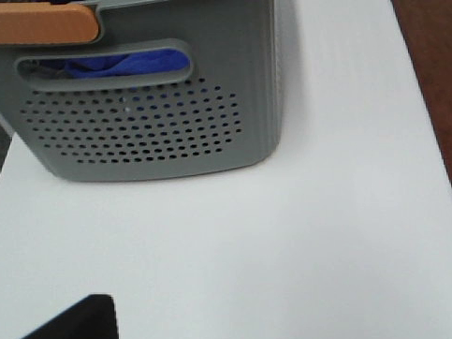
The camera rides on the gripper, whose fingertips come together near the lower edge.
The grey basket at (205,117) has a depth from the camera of 14.9 inches.
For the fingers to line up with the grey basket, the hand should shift 2.5 inches to the left.
